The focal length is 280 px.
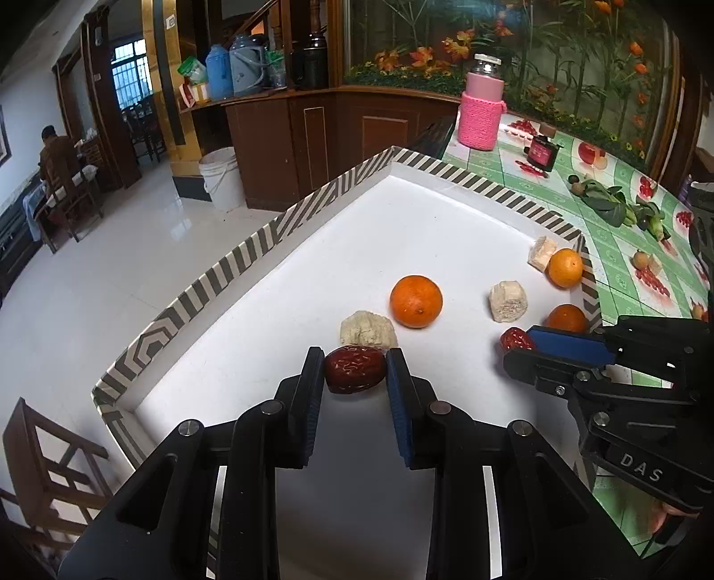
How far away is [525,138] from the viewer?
468mm

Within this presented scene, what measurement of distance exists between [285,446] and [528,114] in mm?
1475

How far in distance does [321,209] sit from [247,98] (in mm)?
1347

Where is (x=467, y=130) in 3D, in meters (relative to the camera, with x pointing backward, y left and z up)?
(-0.405, -0.206, 0.292)

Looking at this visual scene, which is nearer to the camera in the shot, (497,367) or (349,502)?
(349,502)

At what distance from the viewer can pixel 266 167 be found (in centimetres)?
138.7

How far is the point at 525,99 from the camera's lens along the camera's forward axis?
2.854ft

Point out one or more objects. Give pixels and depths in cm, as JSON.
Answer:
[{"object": "tray", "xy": [250, 250], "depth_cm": 15.4}, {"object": "red date", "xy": [355, 369], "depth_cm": 10.9}, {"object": "pale chunk", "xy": [367, 329], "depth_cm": 12.8}]

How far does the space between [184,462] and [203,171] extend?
1.881 m

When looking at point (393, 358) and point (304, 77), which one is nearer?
point (393, 358)

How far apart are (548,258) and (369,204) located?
17.1 centimetres

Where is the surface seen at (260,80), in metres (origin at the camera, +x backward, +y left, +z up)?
(-1.036, 0.472, 1.075)

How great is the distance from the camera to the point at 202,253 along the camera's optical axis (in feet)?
4.533

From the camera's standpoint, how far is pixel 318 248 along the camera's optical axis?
7.92 inches

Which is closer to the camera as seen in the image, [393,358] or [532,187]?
[393,358]

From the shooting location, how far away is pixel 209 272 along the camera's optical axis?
132 mm

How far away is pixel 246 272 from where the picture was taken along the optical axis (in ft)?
0.522

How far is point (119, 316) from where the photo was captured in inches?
42.64
